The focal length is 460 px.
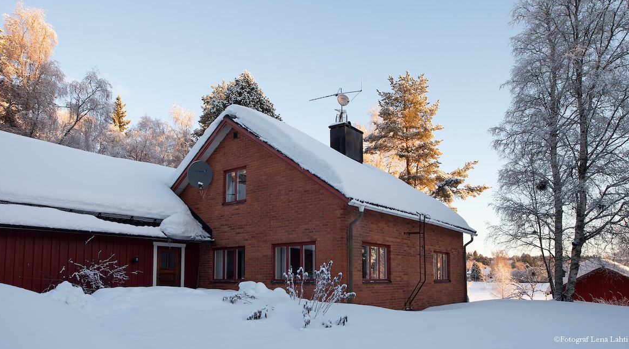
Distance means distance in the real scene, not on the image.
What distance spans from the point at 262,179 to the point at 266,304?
5.00 metres

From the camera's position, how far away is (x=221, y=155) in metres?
13.4

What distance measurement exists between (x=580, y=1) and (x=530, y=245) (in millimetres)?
8325

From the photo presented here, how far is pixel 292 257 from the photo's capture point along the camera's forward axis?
11.3 metres

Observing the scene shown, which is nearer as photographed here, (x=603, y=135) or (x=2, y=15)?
(x=603, y=135)

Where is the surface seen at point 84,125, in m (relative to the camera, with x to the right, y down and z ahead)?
(-11.86, -2.55, 23.68)

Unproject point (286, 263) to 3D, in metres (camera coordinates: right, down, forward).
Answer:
(-0.70, 2.21, 11.41)

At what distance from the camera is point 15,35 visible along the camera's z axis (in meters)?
22.9

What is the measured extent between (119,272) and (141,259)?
27.6 inches

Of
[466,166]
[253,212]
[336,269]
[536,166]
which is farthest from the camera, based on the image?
[466,166]

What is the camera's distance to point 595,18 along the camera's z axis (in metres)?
14.5

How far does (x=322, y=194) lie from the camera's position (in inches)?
422

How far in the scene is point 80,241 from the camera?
10.6m

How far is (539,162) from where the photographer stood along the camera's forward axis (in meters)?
15.6

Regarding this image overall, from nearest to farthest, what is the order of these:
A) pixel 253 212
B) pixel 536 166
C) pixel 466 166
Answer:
pixel 253 212 → pixel 536 166 → pixel 466 166

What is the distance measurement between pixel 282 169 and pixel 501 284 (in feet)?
111

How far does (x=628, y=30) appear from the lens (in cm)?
1409

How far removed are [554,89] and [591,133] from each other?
199 centimetres

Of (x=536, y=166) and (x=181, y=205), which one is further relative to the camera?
(x=536, y=166)

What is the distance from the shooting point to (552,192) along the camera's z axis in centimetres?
1507

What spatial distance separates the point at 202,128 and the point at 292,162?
63.5 ft

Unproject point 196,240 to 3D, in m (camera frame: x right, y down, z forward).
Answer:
(-3.23, 1.80, 12.50)

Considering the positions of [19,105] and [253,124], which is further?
[19,105]
